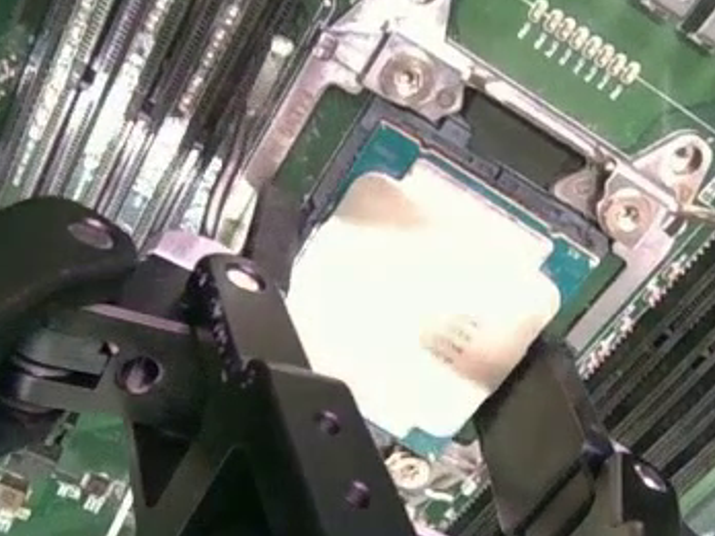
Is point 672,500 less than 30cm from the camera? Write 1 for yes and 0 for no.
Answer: 1
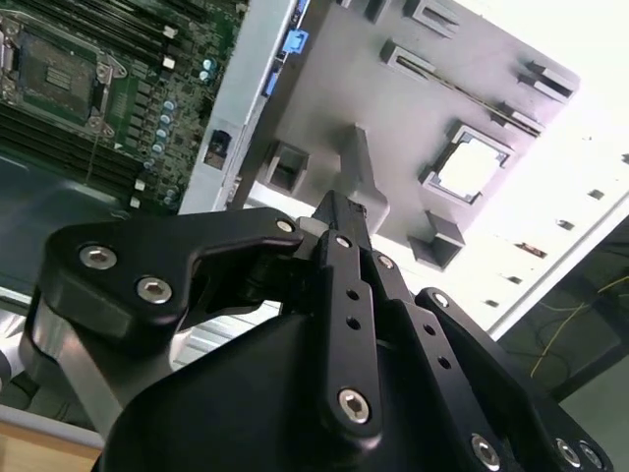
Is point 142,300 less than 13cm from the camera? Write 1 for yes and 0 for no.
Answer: 1
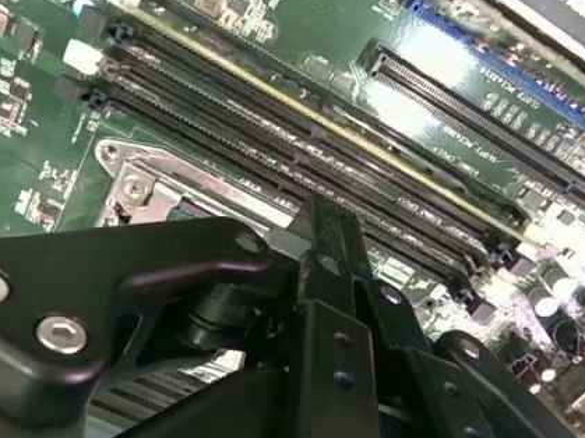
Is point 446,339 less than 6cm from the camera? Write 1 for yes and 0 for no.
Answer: 0
